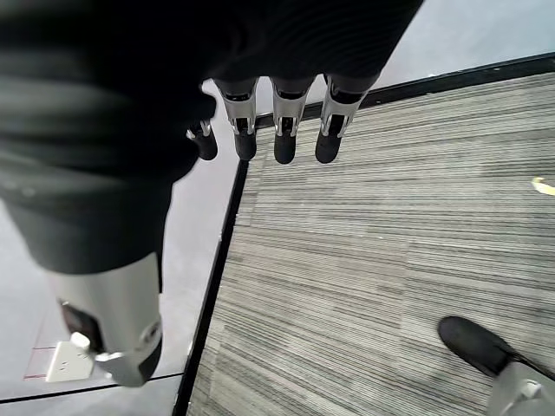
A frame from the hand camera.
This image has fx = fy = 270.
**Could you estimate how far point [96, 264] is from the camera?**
About 0.066 metres.

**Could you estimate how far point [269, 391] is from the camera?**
About 0.724 metres.

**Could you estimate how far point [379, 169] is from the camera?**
About 0.713 metres.

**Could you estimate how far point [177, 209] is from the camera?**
About 0.778 metres.

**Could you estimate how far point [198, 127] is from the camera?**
About 0.145 metres.

